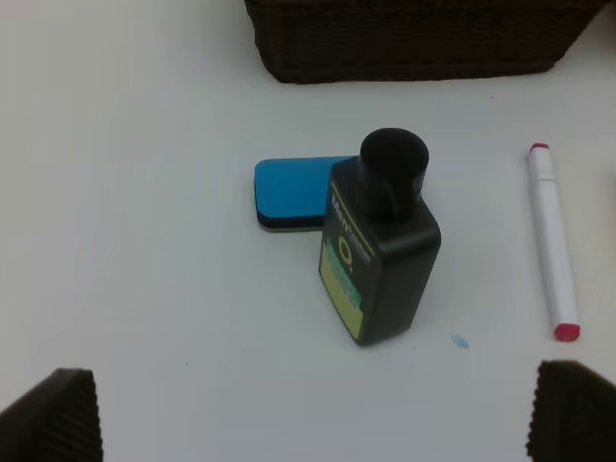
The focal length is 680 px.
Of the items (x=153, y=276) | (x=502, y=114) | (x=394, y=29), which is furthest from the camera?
(x=502, y=114)

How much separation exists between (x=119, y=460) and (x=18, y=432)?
0.282m

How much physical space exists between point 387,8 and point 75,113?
232mm

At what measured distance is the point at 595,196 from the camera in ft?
1.583

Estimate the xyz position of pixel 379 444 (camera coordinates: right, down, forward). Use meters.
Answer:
(0.039, 0.115, 0.371)

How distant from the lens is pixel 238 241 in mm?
438

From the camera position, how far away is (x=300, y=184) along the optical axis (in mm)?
448

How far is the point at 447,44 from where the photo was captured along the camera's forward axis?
0.499 m

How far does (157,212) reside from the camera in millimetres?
447

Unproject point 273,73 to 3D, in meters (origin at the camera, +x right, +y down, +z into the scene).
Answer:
(-0.027, -0.121, 0.520)

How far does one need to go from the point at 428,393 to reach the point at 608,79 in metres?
0.321

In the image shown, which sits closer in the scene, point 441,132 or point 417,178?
point 417,178

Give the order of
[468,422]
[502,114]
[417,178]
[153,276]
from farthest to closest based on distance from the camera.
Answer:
[502,114]
[153,276]
[468,422]
[417,178]

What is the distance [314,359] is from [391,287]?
3.10 inches

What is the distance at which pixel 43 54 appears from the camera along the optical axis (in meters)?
0.522

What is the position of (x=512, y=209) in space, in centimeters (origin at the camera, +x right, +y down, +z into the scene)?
(14.0, -1.5, 47.2)

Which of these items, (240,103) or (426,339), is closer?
(426,339)

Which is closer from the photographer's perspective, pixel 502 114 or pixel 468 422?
pixel 468 422

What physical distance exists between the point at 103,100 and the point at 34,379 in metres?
0.217

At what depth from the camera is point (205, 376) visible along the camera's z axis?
38.5cm

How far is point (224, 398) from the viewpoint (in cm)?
37.9

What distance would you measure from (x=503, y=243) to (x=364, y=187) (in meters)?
0.173

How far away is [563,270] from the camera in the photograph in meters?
0.426
